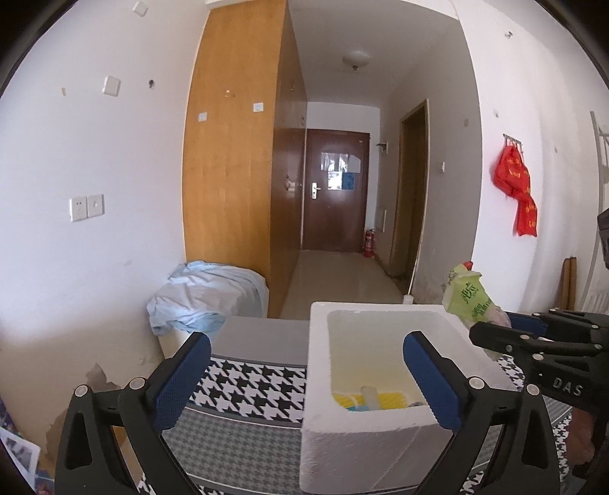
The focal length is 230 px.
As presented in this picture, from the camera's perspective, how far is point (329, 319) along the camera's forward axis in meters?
0.253

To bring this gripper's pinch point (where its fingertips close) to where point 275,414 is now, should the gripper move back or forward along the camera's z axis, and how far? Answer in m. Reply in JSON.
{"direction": "forward", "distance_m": 0.149}

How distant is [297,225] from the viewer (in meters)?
3.030

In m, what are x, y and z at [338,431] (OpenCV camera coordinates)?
(0.019, 0.097, 0.111)

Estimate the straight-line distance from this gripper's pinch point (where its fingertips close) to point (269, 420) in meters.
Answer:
0.231

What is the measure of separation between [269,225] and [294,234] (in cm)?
130.0

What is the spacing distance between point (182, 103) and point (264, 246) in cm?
107.3

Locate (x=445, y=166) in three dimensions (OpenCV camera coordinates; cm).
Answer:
(108.9, -77.1, 147.5)

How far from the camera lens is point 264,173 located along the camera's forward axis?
1240mm

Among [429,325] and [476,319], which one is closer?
[476,319]

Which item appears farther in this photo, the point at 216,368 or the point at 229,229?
the point at 229,229

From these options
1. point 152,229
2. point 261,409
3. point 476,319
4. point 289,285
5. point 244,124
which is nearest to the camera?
point 476,319

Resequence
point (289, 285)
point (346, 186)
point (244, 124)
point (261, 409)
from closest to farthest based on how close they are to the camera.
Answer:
1. point (261, 409)
2. point (244, 124)
3. point (289, 285)
4. point (346, 186)

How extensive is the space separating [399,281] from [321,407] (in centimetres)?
279.9

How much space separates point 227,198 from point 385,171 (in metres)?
2.626

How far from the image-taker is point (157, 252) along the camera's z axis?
1.095 meters

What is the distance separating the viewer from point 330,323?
254mm

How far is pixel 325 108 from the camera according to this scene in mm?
3208

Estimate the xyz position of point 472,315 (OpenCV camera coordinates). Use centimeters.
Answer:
(12.6, 3.8, 14.2)

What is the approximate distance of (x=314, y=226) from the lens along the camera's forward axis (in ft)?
12.529

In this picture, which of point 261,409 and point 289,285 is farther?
point 289,285

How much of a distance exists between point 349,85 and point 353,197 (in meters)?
1.800

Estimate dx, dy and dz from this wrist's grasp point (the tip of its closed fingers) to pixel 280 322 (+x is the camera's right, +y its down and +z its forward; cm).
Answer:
(-5.8, 9.5, 38.9)

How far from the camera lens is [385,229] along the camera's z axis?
10.354 ft

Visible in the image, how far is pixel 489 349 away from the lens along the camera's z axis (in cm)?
12.1

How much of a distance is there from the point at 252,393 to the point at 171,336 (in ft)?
3.035

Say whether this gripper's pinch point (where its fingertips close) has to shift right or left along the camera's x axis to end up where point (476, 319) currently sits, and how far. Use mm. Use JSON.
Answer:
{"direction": "right", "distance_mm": 128}
